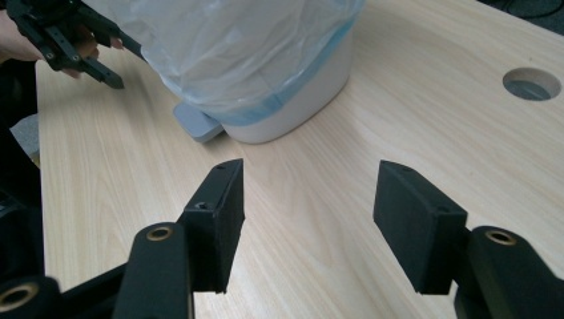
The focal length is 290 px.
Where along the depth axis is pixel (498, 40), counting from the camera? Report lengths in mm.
~340 mm
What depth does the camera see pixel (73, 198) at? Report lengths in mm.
~325 mm
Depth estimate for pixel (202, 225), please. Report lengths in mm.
~72 mm
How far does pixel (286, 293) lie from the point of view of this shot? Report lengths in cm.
~23.0 cm
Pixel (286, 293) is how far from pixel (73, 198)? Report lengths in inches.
~10.4 in
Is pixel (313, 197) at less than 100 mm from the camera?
No
